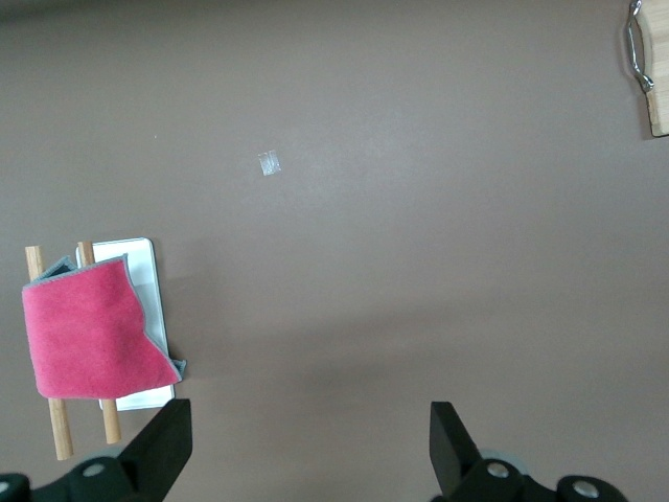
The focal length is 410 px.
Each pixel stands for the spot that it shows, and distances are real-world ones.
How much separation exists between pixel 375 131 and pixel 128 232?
0.371m

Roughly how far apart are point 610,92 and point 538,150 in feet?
0.390

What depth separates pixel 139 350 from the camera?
0.509 meters

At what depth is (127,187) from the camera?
1.835 feet

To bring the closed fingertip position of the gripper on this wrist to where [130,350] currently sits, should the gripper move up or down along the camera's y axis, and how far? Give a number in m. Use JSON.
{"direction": "down", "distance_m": 0.056}

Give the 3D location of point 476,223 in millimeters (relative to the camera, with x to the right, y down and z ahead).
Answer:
(188, -44, 549)

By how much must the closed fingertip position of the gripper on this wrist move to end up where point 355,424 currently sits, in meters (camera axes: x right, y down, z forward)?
(0.036, 0.177, 0.410)

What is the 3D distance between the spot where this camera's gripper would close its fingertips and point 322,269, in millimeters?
398

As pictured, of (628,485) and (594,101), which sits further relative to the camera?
(628,485)

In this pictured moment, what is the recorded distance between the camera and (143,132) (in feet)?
1.813

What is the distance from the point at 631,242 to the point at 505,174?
0.643ft

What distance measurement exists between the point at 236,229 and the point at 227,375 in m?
0.209

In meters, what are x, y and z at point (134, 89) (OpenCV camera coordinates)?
(-0.278, -0.227, 0.549)

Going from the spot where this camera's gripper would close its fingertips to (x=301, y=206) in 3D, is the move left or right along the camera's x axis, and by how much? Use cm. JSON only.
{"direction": "left", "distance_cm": 3.9}

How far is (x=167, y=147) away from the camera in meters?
0.553

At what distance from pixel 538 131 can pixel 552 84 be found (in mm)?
63

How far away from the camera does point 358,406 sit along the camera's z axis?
572 mm

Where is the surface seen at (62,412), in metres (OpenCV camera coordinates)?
(-0.310, 0.177, 0.451)

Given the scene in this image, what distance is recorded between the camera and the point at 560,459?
568mm

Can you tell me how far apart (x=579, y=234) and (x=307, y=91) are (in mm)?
415

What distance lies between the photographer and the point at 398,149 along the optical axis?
0.544 metres

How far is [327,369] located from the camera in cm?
57.0

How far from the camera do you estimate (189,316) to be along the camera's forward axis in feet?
1.874
